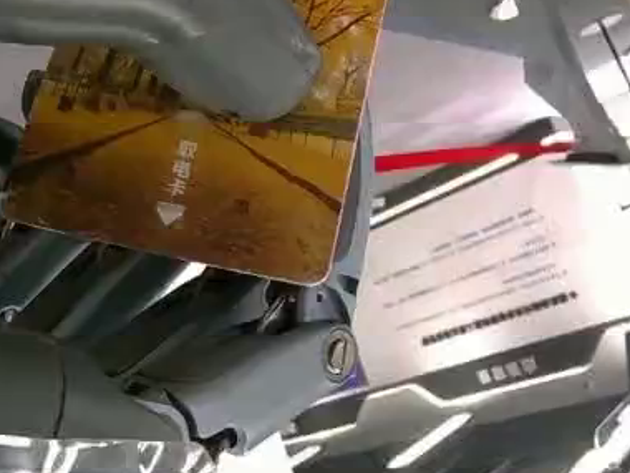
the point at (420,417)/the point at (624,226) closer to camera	The point at (624,226)
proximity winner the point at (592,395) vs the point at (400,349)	The point at (592,395)
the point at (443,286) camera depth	8.11 m
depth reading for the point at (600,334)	7.29 m
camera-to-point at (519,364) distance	7.74 m
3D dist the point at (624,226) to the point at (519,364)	1.79 m
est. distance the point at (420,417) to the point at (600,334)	2.26 m
